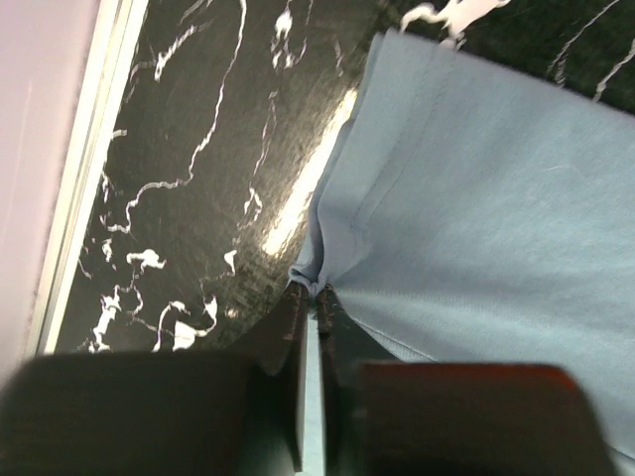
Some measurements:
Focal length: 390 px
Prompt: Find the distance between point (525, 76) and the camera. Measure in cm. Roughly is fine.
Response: 13

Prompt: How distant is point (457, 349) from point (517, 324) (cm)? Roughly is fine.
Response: 3

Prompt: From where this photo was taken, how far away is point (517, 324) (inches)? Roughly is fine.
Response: 6

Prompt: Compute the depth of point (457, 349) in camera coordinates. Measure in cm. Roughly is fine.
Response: 17

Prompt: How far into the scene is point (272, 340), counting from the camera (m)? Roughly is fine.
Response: 0.09

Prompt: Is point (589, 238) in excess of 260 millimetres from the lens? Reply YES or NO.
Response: NO

